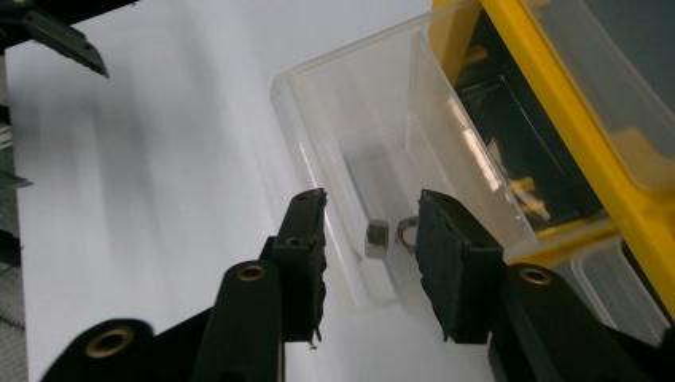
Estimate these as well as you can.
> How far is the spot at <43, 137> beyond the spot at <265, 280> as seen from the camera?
Approximately 9.3 inches.
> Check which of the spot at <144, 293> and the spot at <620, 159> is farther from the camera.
The spot at <144, 293>.
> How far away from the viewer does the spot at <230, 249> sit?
Approximately 10.0 inches.
